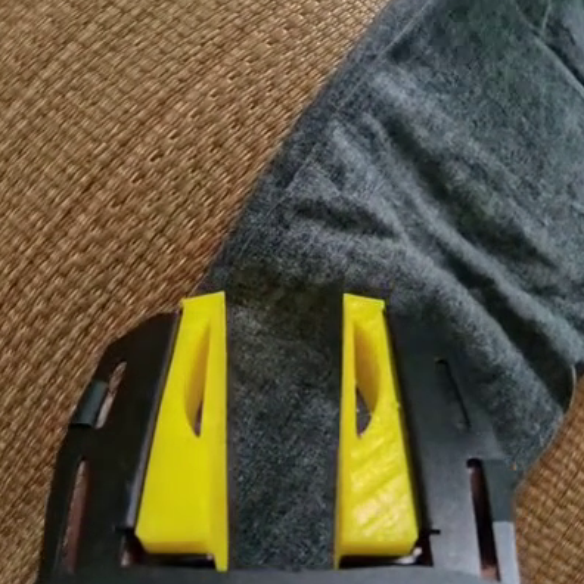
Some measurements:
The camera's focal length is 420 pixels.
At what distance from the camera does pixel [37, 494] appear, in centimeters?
21.4 cm
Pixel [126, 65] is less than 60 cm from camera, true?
yes
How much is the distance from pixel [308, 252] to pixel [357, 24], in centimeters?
18.4 cm
